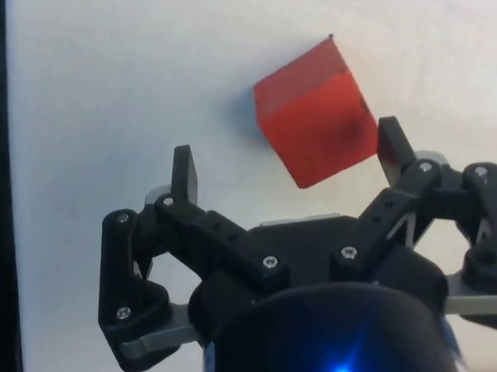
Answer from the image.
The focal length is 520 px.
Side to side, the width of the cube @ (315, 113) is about 4.8 centimeters.
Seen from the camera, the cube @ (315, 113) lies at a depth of 25.2 centimeters.
